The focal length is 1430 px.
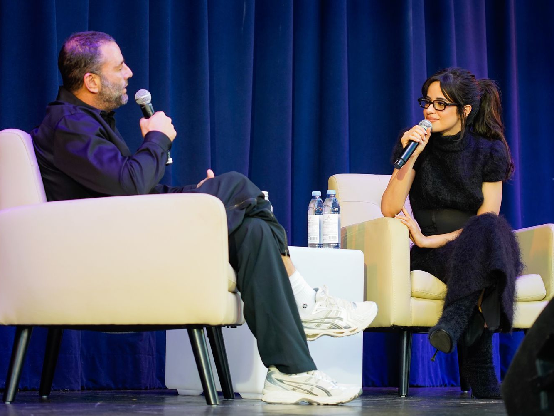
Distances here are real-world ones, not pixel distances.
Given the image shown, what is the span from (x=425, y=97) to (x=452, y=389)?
131 cm

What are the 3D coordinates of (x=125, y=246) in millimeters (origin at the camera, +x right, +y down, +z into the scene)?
(-352, 90, 3342)

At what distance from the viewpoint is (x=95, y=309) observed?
3375mm

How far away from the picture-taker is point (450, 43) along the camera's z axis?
23.0 ft

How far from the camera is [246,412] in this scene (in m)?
2.93

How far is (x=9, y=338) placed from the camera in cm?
496

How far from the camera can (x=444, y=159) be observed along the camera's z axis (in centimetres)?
513

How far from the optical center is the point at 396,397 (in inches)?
178

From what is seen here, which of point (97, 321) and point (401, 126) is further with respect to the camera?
point (401, 126)

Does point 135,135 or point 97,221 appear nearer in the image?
point 97,221

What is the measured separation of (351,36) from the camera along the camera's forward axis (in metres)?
6.83

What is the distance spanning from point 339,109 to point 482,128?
1.38m

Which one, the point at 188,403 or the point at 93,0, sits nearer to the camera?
the point at 188,403

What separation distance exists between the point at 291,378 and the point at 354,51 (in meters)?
3.65

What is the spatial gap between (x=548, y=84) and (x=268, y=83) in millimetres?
1883

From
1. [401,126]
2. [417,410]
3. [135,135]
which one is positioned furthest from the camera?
[401,126]

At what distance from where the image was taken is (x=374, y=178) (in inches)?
229

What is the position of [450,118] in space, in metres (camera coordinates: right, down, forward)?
(0.61, -0.32, 5.09)

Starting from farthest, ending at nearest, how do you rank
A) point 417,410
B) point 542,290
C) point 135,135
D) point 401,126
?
point 401,126
point 135,135
point 542,290
point 417,410

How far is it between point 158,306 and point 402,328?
155cm

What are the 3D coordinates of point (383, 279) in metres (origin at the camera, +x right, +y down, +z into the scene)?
(0.34, 0.23, 4.63)

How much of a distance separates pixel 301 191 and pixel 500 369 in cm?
133

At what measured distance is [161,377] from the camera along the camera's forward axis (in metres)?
5.61
